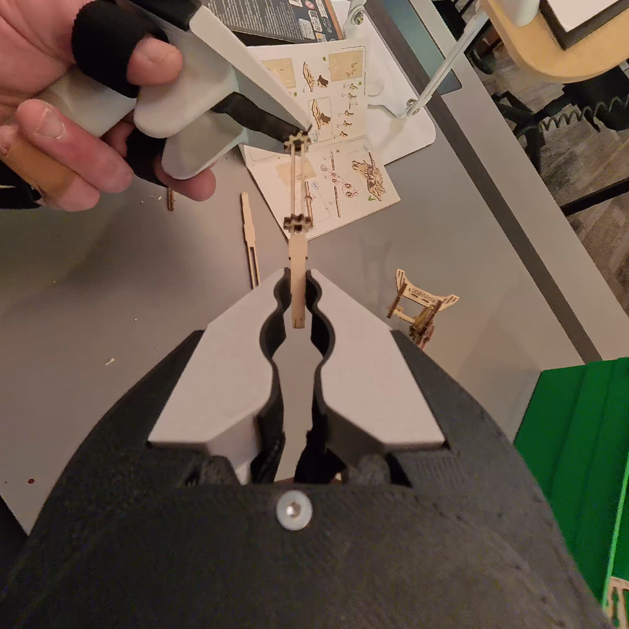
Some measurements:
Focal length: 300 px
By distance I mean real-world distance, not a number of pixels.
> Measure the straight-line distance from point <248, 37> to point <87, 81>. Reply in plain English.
The distance of point <248, 37> from point <87, 81> is about 0.221 m.
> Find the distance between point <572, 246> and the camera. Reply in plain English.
The photo places point <572, 246> at a depth of 0.530 m.
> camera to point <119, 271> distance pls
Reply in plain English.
The camera is separated from point <119, 271> by 0.213 m.
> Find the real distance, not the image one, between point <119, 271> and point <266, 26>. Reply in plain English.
Taking depth into account, point <119, 271> and point <266, 26> are 0.285 m apart.
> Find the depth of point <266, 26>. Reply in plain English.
Point <266, 26> is at a depth of 0.288 m.
